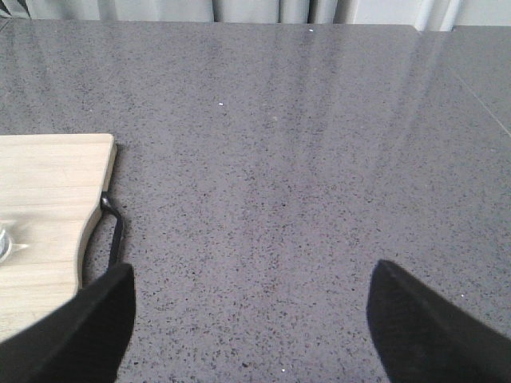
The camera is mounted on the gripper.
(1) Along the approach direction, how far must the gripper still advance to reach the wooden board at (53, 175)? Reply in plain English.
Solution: Approximately 0.241m.
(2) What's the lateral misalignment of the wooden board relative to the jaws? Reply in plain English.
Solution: For the wooden board: 0.183m to the left.
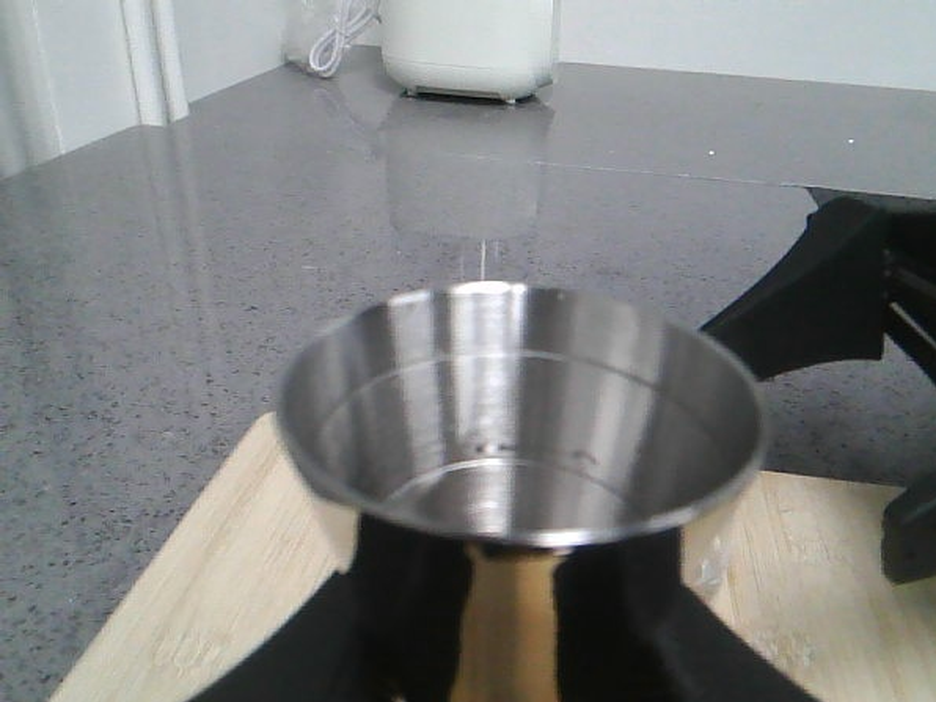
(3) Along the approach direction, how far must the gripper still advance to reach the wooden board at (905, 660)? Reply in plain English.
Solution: Approximately 0.078m.
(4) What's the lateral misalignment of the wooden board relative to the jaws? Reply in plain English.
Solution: For the wooden board: 0.116m to the right.
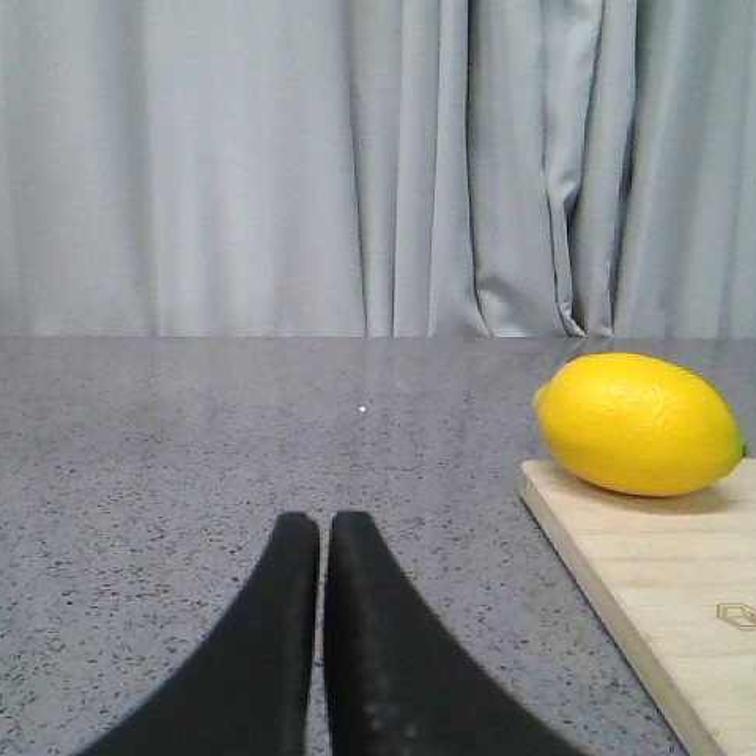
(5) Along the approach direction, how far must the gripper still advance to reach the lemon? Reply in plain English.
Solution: Approximately 0.206m.
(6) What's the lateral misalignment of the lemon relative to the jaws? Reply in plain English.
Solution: For the lemon: 0.137m to the right.
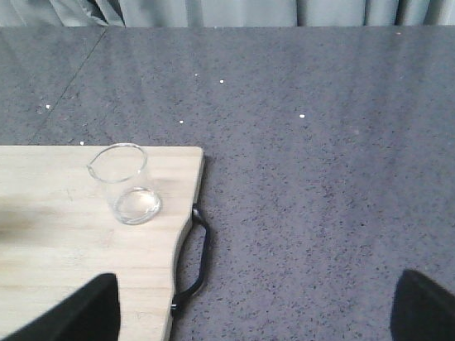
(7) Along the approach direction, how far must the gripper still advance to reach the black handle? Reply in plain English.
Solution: Approximately 0.176m.
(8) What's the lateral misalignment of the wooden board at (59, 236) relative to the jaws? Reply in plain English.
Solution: For the wooden board: 0.180m to the left.
